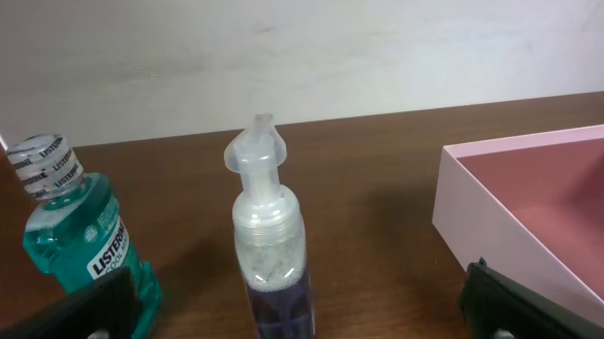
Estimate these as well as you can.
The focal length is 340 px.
Tell me the distance from the camera to the teal mouthwash bottle at column 69, row 231. Measure in millimetres. Digits only. 207
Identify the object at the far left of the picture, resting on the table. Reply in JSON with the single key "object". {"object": "mouthwash bottle"}
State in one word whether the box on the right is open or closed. Open
What's the extra depth of the surface at column 377, row 125 beyond the surface at column 211, row 248, in millimetres? Digits only. 230
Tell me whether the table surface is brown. Yes, it's brown.
